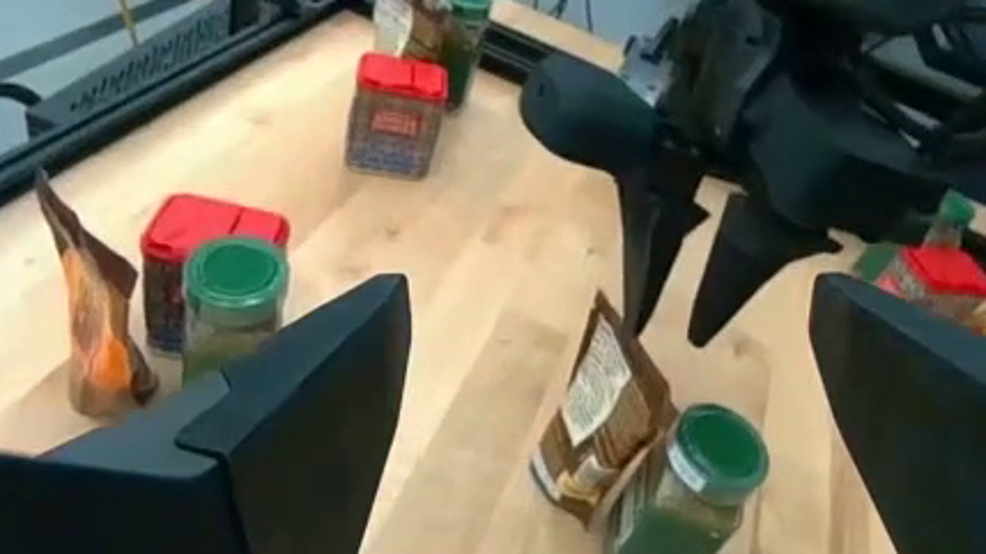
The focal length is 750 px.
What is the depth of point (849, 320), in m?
0.096
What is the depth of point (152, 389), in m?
0.382
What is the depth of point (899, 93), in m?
0.967
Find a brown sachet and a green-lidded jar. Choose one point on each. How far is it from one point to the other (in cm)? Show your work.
Brown sachet: pixel (614, 412), depth ≈ 35.5 cm
Green-lidded jar: pixel (681, 504), depth ≈ 32.9 cm
Difference across the image ≈ 4.3 cm
Depth difference = 35.5 - 32.9 = 2.6 cm
Straight-line distance = √(difference across the image² + depth difference²) = √(4.3² + 2.6²) = 5.0 cm
